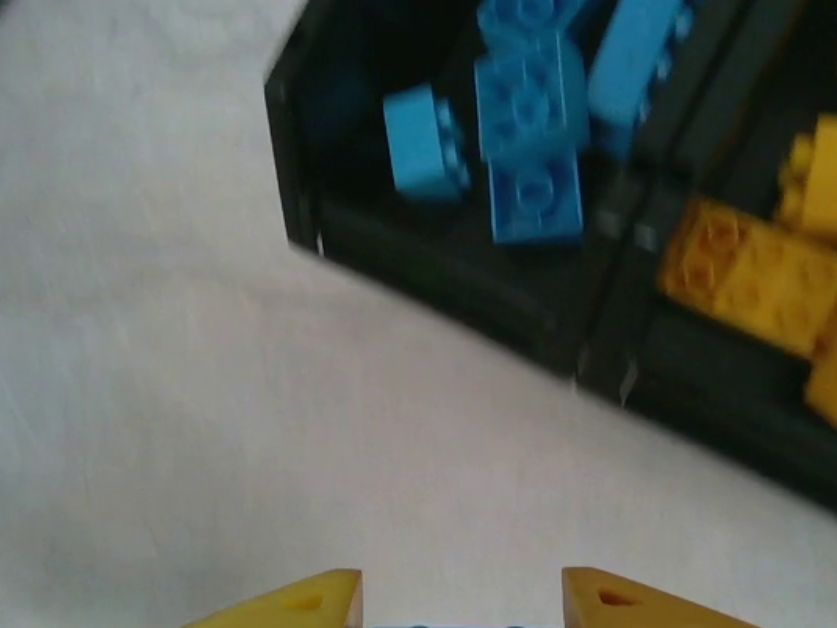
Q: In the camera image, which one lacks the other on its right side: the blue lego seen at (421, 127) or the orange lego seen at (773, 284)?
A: the orange lego
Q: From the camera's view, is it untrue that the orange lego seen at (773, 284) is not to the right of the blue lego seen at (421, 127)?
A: yes
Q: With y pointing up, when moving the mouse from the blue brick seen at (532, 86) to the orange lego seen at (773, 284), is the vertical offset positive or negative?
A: negative
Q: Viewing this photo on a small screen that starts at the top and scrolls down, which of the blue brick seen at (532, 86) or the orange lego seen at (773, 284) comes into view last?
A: the orange lego
